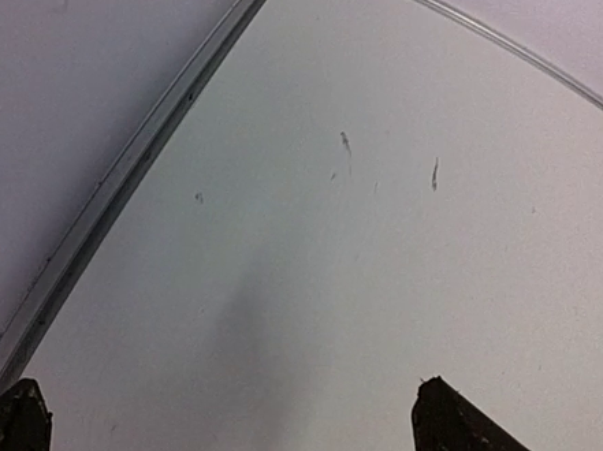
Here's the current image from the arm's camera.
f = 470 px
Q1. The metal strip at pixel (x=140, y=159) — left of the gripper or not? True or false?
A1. True.

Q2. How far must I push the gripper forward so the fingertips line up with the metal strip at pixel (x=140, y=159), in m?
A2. 0.170

